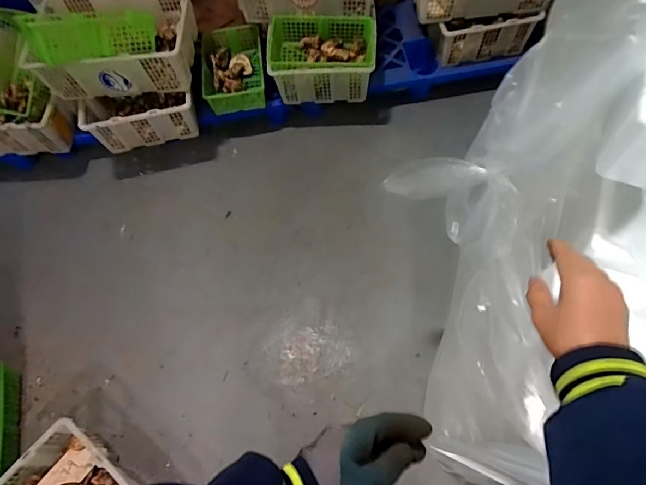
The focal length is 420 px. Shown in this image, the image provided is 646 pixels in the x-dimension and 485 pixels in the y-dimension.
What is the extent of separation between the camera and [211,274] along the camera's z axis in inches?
57.49

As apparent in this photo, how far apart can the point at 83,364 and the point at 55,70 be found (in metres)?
0.904

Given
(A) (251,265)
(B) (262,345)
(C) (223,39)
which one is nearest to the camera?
(B) (262,345)

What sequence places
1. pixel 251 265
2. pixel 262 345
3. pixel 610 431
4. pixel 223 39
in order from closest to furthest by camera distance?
pixel 610 431
pixel 262 345
pixel 251 265
pixel 223 39

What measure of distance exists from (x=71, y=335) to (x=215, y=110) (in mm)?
893

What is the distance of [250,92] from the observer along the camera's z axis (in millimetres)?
1471

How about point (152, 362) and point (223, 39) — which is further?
point (223, 39)

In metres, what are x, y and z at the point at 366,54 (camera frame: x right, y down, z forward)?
(0.148, -0.640, 1.423)

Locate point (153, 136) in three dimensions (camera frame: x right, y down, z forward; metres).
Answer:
(-0.591, -0.368, 1.476)

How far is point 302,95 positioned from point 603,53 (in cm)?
118.2

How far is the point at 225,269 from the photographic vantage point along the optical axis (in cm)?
145.2

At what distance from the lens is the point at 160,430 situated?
1188mm

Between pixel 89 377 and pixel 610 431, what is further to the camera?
pixel 89 377

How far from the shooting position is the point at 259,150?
1585mm

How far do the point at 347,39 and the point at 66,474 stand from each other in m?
1.522

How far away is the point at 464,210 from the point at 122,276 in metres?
1.287

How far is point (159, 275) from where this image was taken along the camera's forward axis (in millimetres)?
1505

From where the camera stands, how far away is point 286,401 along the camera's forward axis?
3.856 ft

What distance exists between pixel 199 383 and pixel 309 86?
1009 mm

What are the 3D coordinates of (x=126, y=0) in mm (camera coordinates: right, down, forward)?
(-659, -810, 1419)

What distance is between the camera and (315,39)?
1453mm

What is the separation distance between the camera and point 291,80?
1.412m
